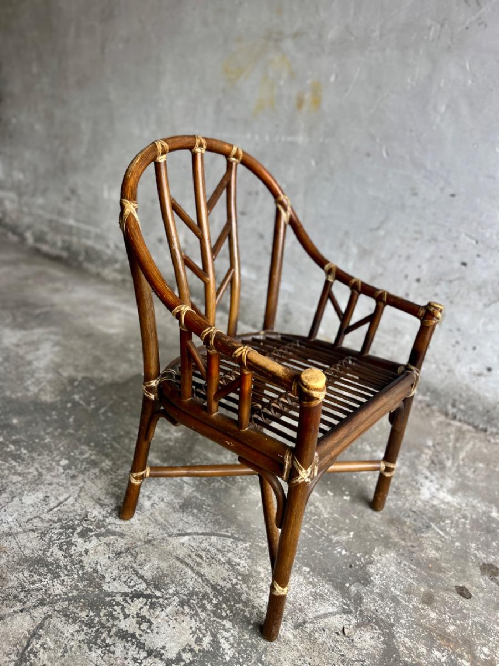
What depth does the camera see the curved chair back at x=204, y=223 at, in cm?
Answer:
164.3 cm.
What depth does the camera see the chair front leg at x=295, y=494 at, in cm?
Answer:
129.3 cm.
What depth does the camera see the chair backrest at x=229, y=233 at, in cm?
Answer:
175.7 cm.
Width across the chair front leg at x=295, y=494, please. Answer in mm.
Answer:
38 mm.
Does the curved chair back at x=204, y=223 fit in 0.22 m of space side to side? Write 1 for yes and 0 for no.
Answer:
0
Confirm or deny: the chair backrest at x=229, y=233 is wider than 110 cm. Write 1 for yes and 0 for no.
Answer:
0
